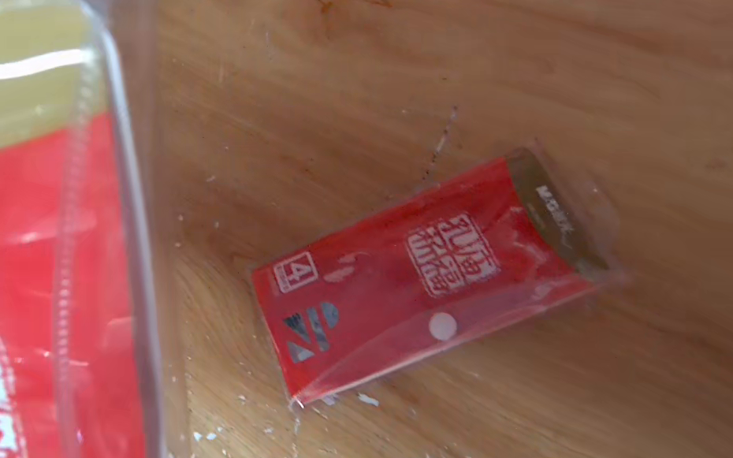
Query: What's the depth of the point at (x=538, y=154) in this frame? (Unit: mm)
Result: roughly 326 millimeters
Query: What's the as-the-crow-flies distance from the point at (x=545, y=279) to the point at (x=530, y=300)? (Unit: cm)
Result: roughly 1.2 centimeters
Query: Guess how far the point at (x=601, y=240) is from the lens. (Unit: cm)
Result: roughly 30.2 centimeters
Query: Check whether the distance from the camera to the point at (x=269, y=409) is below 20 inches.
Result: yes
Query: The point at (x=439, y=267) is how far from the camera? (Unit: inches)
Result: roughly 11.7 inches
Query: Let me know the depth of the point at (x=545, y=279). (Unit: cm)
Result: roughly 29.4 centimeters
